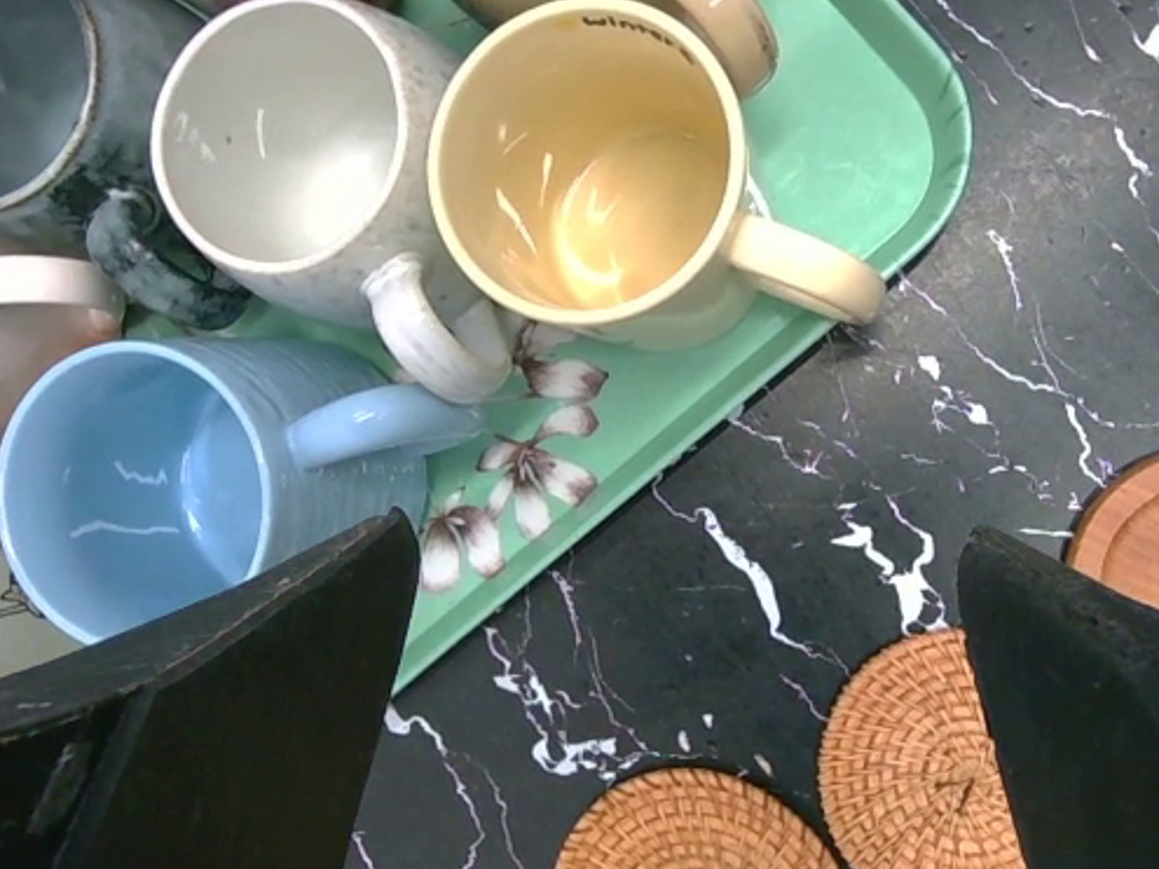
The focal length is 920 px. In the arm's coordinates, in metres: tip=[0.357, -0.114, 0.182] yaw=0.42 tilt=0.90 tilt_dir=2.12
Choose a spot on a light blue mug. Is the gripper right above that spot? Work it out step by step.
Light blue mug: pixel (125, 493)
Where the gripper would land: (769, 491)
Error right in the image ≈ -0.209 m
Error up in the image ≈ -0.001 m
Image right, in the arm's axes = (cos(yaw), sin(yaw)) = (cos(0.42), sin(0.42)) = (0.913, 0.408)
Image up, in the arm's axes = (-sin(yaw), cos(yaw)) = (-0.408, 0.913)
Move = error right × image right + error up × image up = -0.209 × (0.913, 0.408) + (-0.001) × (-0.408, 0.913) = (-0.190, -0.086) m
Goal = tip + move = (0.357, -0.114) + (-0.190, -0.086) = (0.167, -0.200) m
Distance to move = √((-0.190)² + (-0.086)²) = 0.209 m
Lined up (within 0.02 m)? 0.209 ≥ 0.02, so no
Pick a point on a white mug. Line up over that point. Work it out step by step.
White mug: pixel (289, 141)
Where the gripper would land: (769, 491)
Error right in the image ≈ -0.147 m
Error up in the image ≈ 0.110 m
Image right, in the arm's axes = (cos(yaw), sin(yaw)) = (cos(0.42), sin(0.42)) = (0.913, 0.408)
Image up, in the arm's axes = (-sin(yaw), cos(yaw)) = (-0.408, 0.913)
Move = error right × image right + error up × image up = -0.147 × (0.913, 0.408) + 0.110 × (-0.408, 0.913) = (-0.179, 0.040) m
Goal = tip + move = (0.357, -0.114) + (-0.179, 0.040) = (0.178, -0.074) m
Distance to move = √((-0.179)² + 0.040²) = 0.183 m
Lined up to begin with (within 0.02 m)? 0.183 ≥ 0.02, so no
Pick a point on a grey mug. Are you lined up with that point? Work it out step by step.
Grey mug: pixel (19, 83)
Where the gripper would land: (769, 491)
Error right in the image ≈ -0.236 m
Error up in the image ≈ 0.132 m
Image right, in the arm's axes = (cos(yaw), sin(yaw)) = (cos(0.42), sin(0.42)) = (0.913, 0.408)
Image up, in the arm's axes = (-sin(yaw), cos(yaw)) = (-0.408, 0.913)
Move = error right × image right + error up × image up = -0.236 × (0.913, 0.408) + 0.132 × (-0.408, 0.913) = (-0.269, 0.024) m
Goal = tip + move = (0.357, -0.114) + (-0.269, 0.024) = (0.088, -0.090) m
Distance to move = √((-0.269)² + 0.024²) = 0.270 m
Lined up (within 0.02 m)? 0.270 ≥ 0.02, so no
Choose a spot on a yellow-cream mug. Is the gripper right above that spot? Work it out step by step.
Yellow-cream mug: pixel (581, 176)
Where the gripper would land: (769, 491)
Error right in the image ≈ -0.061 m
Error up in the image ≈ 0.105 m
Image right, in the arm's axes = (cos(yaw), sin(yaw)) = (cos(0.42), sin(0.42)) = (0.913, 0.408)
Image up, in the arm's axes = (-sin(yaw), cos(yaw)) = (-0.408, 0.913)
Move = error right × image right + error up × image up = -0.061 × (0.913, 0.408) + 0.105 × (-0.408, 0.913) = (-0.099, 0.071) m
Goal = tip + move = (0.357, -0.114) + (-0.099, 0.071) = (0.258, -0.043) m
Distance to move = √((-0.099)² + 0.071²) = 0.122 m
Lined up (within 0.02 m)? 0.122 ≥ 0.02, so no
